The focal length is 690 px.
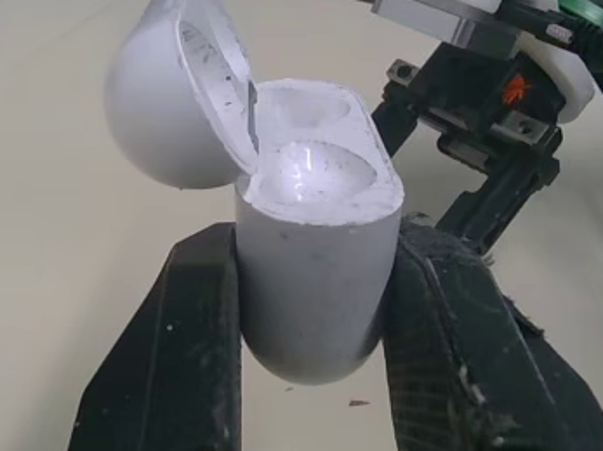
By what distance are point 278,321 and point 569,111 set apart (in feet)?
0.68

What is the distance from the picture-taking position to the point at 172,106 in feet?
0.25

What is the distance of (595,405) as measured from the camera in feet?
0.21

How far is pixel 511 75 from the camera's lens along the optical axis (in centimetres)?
24.4

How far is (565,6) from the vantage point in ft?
0.83

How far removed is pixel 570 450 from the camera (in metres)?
0.06

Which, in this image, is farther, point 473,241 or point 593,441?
point 473,241

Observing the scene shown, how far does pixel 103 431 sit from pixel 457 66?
8.77 inches

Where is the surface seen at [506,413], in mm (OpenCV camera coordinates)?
(18, 17, 63)

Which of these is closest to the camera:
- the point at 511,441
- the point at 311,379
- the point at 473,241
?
the point at 511,441

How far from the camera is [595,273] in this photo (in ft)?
1.06

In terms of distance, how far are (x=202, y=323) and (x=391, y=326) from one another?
0.03 meters

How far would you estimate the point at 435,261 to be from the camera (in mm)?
80

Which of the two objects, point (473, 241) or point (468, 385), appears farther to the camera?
point (473, 241)

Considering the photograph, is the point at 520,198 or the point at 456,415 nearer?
the point at 456,415

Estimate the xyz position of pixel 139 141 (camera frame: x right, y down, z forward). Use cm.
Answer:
(-1.9, -1.0, 8.0)

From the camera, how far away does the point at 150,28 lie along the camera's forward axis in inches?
3.12

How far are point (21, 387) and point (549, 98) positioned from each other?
0.20 m

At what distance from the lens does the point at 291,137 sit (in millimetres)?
89

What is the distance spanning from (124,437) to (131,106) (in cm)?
3.7

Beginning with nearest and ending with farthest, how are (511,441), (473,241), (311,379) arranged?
(511,441) → (311,379) → (473,241)

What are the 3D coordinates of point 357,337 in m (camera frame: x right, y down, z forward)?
(0.007, 0.013, 0.085)
